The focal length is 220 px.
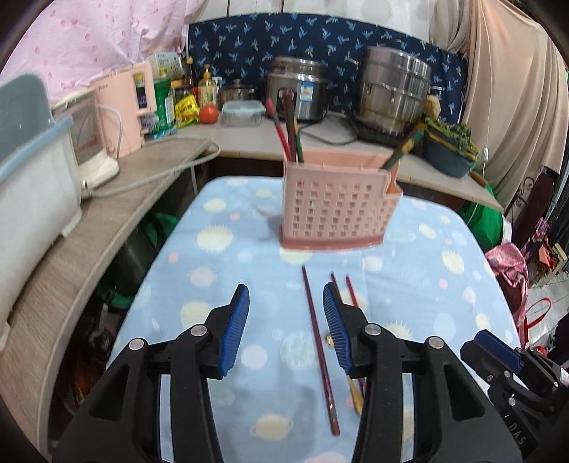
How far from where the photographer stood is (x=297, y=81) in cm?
64.9

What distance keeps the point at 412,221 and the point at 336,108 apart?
0.845 metres

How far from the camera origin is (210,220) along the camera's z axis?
0.393 metres

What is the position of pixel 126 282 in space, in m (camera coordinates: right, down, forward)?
(-0.397, 0.129, 0.428)

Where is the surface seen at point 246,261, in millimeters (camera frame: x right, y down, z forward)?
(-59, 47, 328)

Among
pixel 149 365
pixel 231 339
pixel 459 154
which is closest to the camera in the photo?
pixel 149 365

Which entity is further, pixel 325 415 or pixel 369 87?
pixel 369 87

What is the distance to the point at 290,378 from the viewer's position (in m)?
0.206

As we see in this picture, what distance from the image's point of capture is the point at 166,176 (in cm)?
37.8

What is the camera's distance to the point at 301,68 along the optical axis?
2.059 feet

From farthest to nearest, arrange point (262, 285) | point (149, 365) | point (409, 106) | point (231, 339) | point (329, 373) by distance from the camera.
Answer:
point (409, 106)
point (262, 285)
point (329, 373)
point (231, 339)
point (149, 365)

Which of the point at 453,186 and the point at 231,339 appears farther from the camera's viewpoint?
the point at 453,186

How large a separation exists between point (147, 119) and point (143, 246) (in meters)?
0.416

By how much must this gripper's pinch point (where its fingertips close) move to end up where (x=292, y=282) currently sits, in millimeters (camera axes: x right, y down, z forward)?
(11, 38, 175)

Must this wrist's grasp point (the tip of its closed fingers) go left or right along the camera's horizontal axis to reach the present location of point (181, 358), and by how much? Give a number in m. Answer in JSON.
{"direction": "left", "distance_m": 0.035}

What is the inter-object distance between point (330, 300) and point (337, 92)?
1.130 metres

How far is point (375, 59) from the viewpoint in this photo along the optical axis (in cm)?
52.2

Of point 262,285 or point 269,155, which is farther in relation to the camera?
point 269,155

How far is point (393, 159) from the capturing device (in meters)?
0.257

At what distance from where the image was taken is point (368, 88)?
0.602m

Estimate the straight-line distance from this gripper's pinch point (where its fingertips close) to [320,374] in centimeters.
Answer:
15.7

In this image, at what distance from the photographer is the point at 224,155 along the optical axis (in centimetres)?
55.2

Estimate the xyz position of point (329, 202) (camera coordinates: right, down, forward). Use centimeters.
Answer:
(6.0, -3.9, 29.4)

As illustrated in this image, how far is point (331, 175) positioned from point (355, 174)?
0.032 metres

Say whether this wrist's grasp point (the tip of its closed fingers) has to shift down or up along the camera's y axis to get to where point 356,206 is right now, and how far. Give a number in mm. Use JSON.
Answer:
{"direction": "up", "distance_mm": 70}

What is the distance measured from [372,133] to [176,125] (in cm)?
72.6

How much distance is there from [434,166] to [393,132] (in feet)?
0.657
